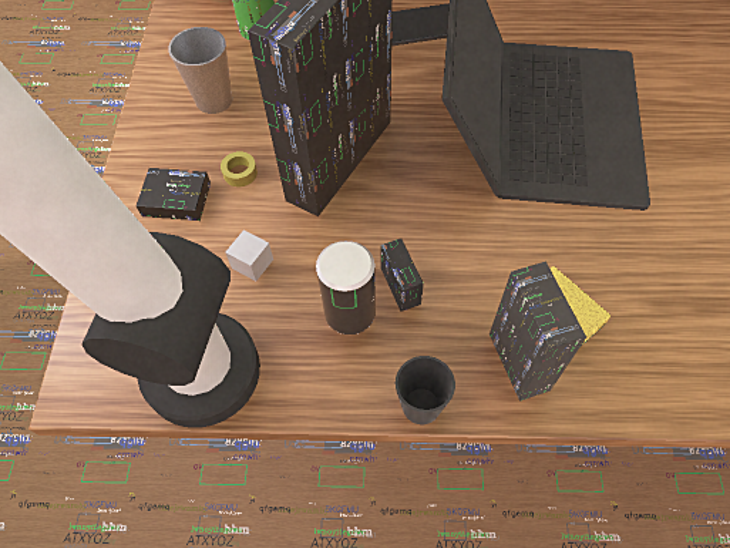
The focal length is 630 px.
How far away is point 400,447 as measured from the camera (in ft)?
5.013

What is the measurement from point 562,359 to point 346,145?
41.3 cm

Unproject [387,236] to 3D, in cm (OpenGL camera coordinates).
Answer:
(3.2, 5.1, -86.7)

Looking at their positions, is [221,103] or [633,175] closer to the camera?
[633,175]

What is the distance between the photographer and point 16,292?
1.783 metres

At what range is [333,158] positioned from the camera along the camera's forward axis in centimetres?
84.6

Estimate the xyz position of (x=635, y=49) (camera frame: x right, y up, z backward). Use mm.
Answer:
(450, 373, -1046)

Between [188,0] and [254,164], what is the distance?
41.8 cm

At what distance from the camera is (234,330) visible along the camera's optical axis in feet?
2.496

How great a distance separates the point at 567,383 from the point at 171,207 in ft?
1.871

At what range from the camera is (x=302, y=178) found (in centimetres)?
82.8

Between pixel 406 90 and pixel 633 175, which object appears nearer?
pixel 633 175

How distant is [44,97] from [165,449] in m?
1.339

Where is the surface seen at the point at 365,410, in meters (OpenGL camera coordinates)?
(0.000, -0.163, -0.741)

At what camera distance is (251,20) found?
3.391ft

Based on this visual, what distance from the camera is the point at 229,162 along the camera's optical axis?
3.029ft

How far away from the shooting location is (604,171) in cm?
90.1

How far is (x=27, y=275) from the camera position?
181.1 centimetres

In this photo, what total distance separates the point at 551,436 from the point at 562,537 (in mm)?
843

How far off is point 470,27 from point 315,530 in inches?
44.11
